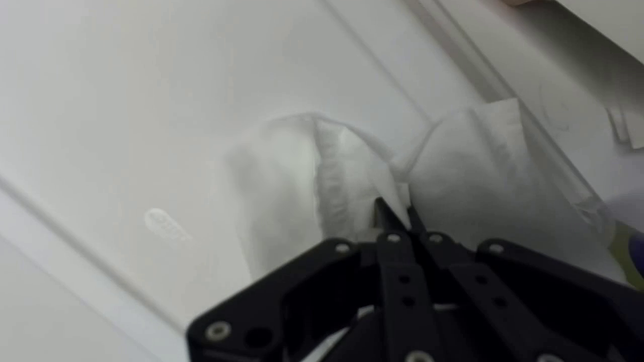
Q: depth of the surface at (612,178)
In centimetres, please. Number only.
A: 29.0
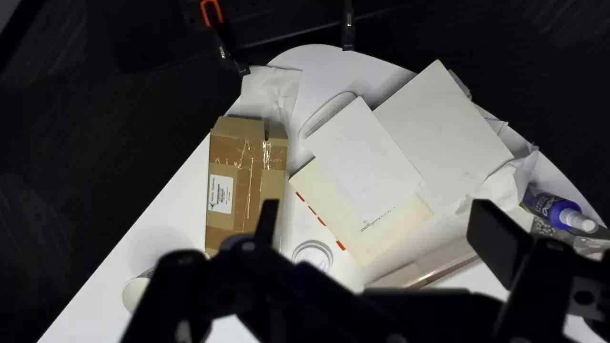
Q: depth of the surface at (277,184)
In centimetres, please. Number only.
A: 64.0
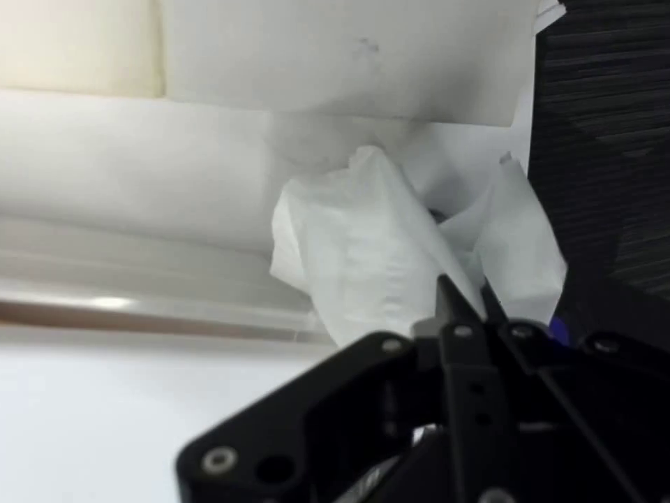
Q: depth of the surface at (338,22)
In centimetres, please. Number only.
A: 24.2
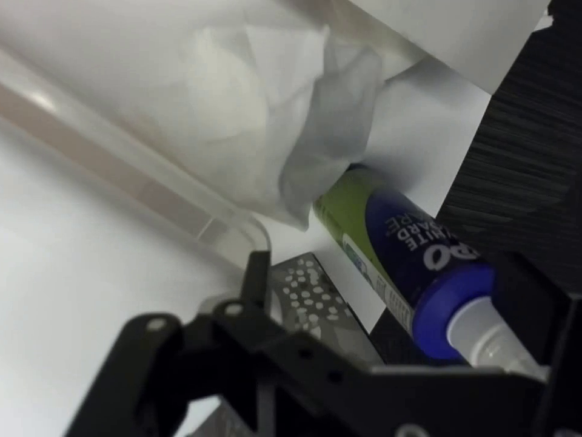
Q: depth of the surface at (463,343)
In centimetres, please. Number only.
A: 18.7
